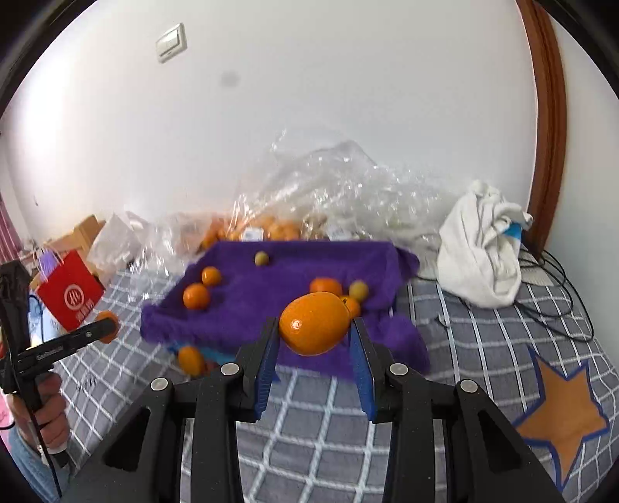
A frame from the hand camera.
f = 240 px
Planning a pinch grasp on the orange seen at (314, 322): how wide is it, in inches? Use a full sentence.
The estimated width of the orange seen at (314, 322) is 1.3 in.

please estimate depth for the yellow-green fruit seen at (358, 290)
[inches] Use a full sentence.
Looking through the camera, the yellow-green fruit seen at (358, 290) is about 11.6 in away.

